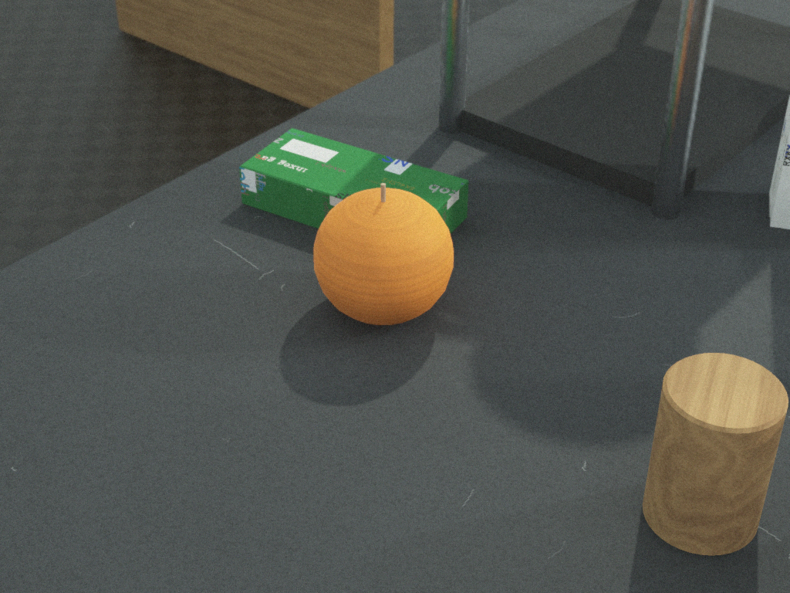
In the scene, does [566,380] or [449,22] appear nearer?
[566,380]

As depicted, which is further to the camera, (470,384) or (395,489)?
(470,384)

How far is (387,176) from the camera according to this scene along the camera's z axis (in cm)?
74.5

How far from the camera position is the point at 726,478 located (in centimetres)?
51.2

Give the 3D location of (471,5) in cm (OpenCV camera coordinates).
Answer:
(18.0, -68.5, 293.8)

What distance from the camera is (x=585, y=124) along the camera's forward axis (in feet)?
2.695

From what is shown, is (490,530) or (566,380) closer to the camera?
(490,530)

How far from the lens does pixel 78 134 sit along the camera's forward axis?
2425 millimetres

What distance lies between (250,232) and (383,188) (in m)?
0.135

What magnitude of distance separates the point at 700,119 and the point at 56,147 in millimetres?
1779

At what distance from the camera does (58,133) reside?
2430 millimetres

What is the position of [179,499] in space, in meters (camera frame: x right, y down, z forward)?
(-0.098, 0.092, 0.567)

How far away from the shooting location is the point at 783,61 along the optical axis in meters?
0.899

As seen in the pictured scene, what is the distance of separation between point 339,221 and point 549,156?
0.216 metres

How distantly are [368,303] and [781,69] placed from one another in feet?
1.368

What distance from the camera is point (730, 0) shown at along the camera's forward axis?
103.0 cm

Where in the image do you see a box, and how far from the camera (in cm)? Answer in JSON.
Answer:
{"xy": [335, 173], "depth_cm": 74.8}

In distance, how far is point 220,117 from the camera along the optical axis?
2483mm
